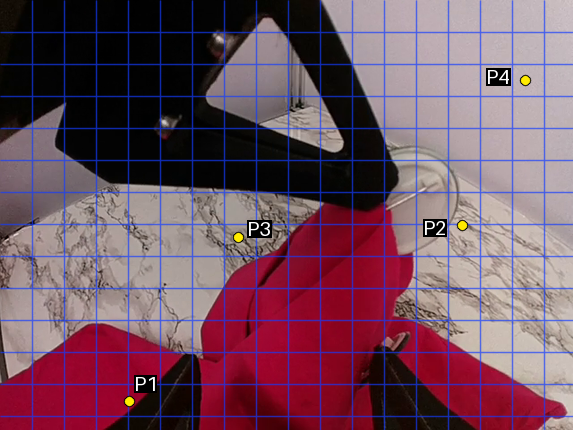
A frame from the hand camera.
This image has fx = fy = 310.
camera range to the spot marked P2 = 39.0 centimeters
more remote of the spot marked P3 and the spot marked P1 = The spot marked P3
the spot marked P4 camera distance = 33.7 centimeters
